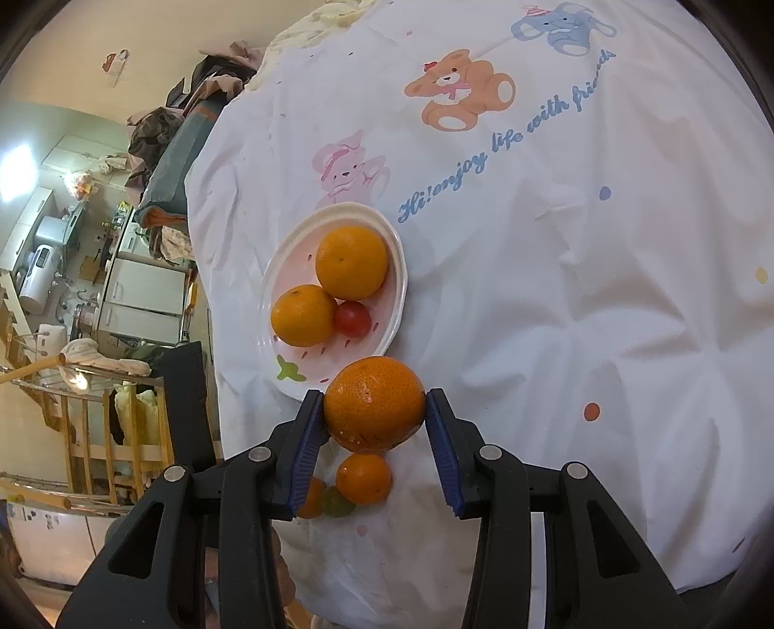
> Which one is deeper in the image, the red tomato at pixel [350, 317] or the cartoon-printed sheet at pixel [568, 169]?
the red tomato
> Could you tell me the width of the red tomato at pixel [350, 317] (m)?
around 0.032 m
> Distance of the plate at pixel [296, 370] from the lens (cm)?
around 29.7 cm
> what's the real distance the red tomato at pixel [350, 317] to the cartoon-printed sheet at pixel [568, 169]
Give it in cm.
around 21.2 cm
